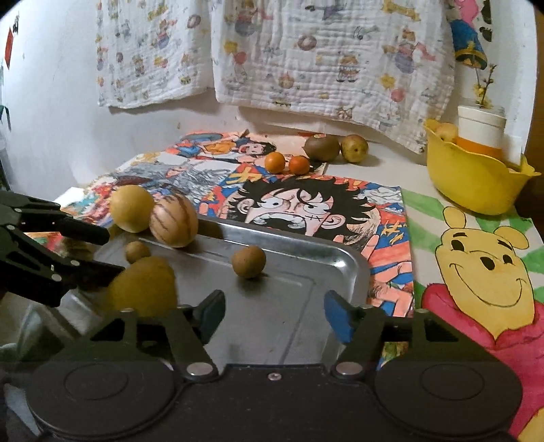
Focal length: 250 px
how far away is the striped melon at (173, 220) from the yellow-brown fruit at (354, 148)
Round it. About 33 cm.
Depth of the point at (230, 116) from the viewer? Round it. About 55 cm.
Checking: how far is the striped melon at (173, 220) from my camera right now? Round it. About 23 cm.
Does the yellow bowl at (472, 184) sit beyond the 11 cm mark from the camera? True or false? True.
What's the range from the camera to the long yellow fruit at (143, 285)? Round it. About 15 cm.
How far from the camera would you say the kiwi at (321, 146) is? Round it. About 42 cm.
